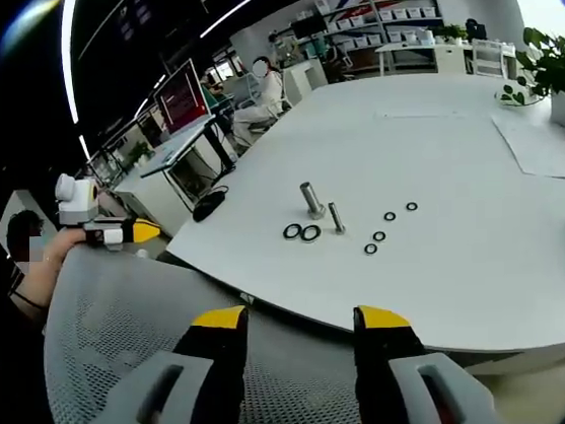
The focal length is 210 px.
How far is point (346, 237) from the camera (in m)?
0.327
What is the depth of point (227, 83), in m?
3.111
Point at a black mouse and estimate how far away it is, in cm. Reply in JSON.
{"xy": [209, 203], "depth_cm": 55.9}
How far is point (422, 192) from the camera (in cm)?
32.0
